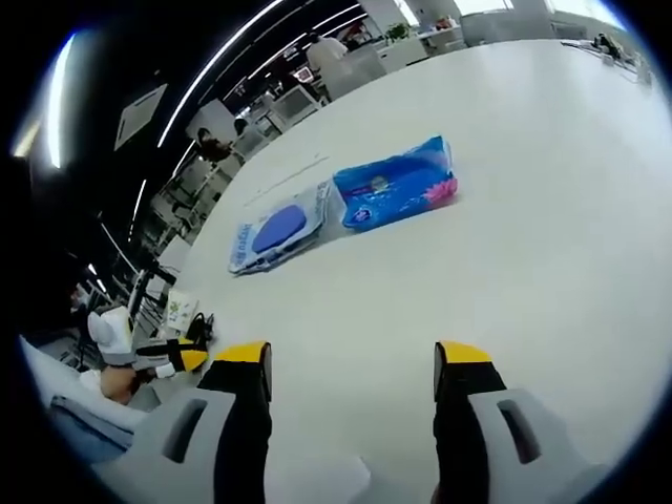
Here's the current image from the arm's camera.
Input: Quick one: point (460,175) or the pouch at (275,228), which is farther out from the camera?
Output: That would be the pouch at (275,228).
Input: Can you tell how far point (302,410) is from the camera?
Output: Roughly 14.8 cm from the viewpoint.
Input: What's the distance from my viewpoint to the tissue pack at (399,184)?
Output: Somewhere near 22.9 cm.
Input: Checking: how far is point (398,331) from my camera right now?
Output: About 15.2 cm.
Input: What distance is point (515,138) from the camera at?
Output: 18.4 cm.
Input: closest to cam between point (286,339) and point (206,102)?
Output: point (286,339)
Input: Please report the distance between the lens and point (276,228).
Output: 32.4 cm.
